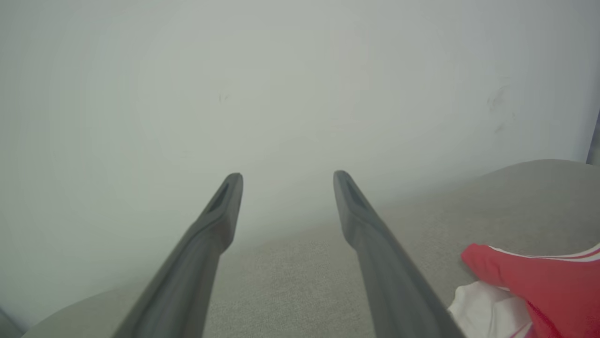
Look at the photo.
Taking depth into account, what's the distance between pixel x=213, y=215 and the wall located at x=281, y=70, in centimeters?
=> 45.9
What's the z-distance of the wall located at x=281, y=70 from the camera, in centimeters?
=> 48.6
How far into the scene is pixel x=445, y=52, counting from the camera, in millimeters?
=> 557
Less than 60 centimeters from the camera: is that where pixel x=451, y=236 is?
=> yes
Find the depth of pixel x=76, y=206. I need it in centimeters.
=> 47.0
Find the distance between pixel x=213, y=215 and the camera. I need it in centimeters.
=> 7.9
